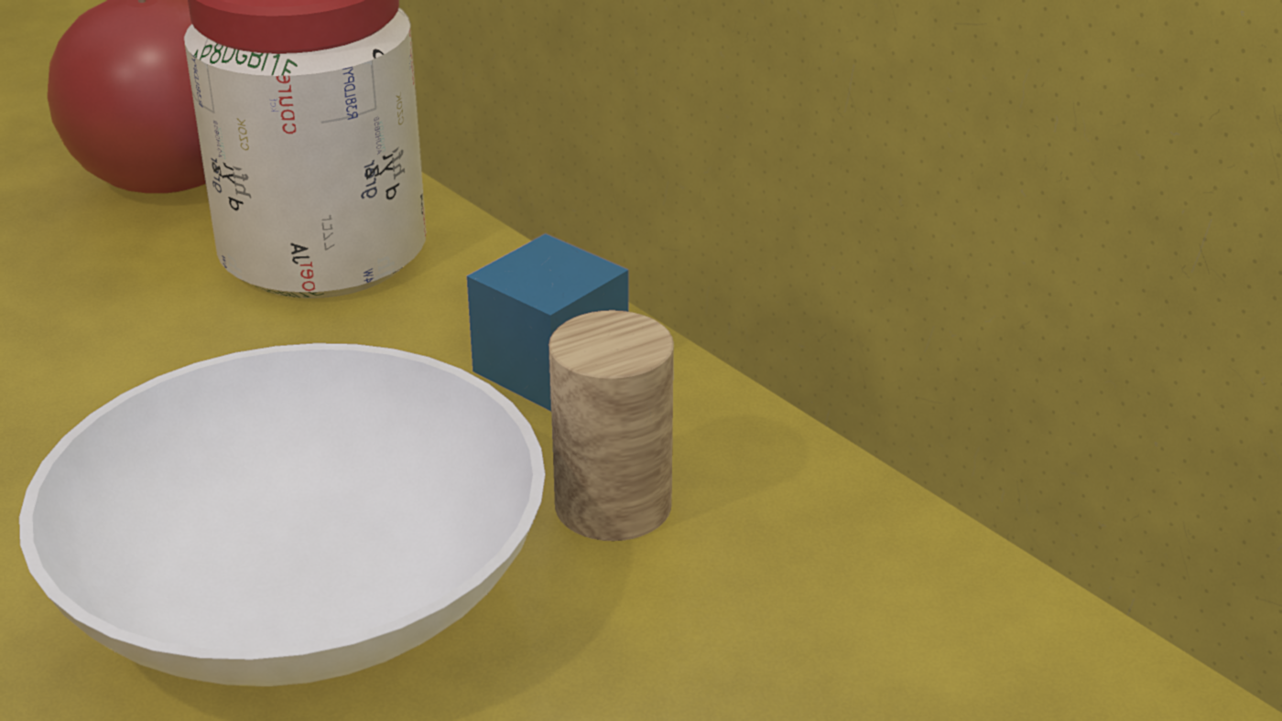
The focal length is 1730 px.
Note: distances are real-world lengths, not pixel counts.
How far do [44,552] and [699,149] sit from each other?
0.607 metres

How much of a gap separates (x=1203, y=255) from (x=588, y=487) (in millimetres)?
378

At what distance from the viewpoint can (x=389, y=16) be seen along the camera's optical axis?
0.541 metres

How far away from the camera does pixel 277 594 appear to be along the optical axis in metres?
0.444

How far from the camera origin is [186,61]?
596 mm

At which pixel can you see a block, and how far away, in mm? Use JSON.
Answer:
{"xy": [535, 308], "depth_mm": 504}

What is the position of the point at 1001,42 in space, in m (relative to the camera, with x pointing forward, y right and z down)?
(0.776, 0.161, -0.142)

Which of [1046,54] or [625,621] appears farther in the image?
[1046,54]

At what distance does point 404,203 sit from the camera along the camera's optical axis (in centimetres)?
57.1

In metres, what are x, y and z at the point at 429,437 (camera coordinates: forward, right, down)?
(0.480, -0.058, 0.021)

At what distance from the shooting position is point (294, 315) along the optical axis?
0.566 metres

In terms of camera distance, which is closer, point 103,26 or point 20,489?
point 20,489

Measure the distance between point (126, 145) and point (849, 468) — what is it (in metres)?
0.278

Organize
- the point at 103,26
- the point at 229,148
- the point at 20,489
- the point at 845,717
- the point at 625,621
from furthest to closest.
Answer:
1. the point at 103,26
2. the point at 229,148
3. the point at 20,489
4. the point at 625,621
5. the point at 845,717

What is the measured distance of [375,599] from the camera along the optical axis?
1.451 ft

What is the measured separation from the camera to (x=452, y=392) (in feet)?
1.568

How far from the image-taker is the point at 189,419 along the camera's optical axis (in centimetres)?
47.8

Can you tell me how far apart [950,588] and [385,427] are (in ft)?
0.529
